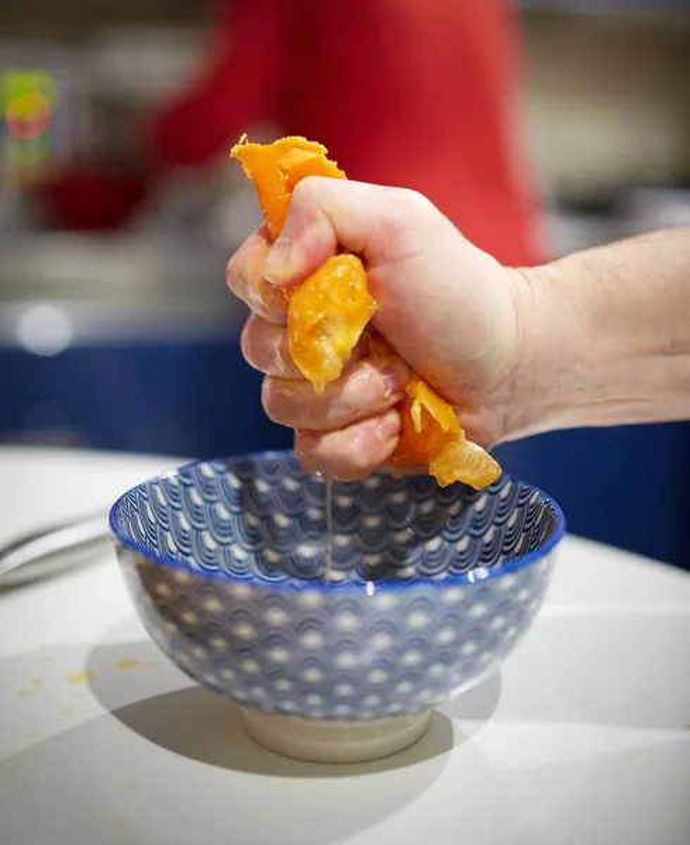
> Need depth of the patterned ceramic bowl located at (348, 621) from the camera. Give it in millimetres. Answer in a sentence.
The estimated depth of the patterned ceramic bowl located at (348, 621) from the camera is 514 mm.
